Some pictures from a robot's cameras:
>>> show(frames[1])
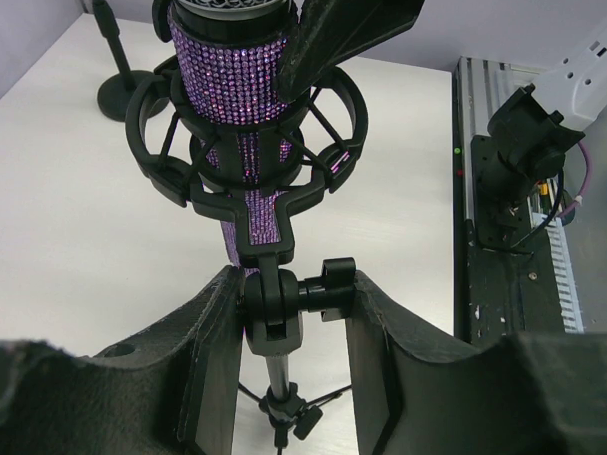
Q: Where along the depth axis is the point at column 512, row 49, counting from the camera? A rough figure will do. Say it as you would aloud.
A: twenty-seven inches
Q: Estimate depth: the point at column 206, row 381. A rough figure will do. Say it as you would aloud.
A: three inches
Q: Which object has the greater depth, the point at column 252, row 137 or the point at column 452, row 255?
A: the point at column 452, row 255
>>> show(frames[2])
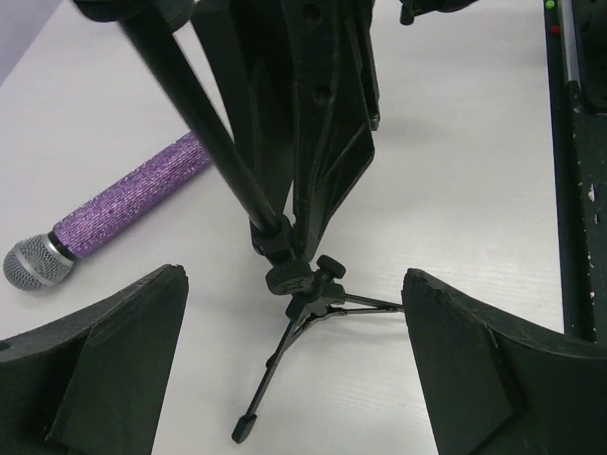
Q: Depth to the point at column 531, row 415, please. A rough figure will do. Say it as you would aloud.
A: three inches
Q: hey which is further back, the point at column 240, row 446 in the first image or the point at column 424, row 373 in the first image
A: the point at column 240, row 446 in the first image
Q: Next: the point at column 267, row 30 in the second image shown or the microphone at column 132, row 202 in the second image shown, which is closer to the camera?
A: the point at column 267, row 30 in the second image shown
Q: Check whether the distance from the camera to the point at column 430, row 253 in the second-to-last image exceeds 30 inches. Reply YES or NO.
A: NO
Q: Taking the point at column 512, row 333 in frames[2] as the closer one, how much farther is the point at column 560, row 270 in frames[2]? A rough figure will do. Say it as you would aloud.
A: nine inches
